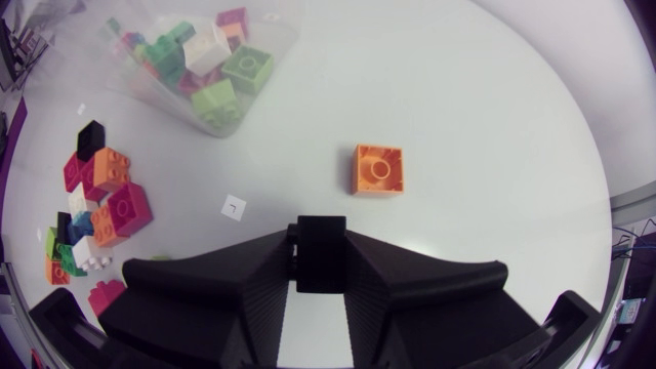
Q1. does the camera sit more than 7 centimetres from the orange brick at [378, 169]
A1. yes

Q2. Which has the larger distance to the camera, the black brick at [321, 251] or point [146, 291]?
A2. the black brick at [321, 251]

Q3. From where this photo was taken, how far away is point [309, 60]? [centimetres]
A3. 19.7 centimetres

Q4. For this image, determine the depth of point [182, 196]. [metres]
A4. 0.159 metres

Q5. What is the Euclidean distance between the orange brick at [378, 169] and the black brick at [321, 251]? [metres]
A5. 0.085 metres

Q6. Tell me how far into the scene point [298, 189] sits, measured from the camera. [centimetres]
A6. 16.4 centimetres

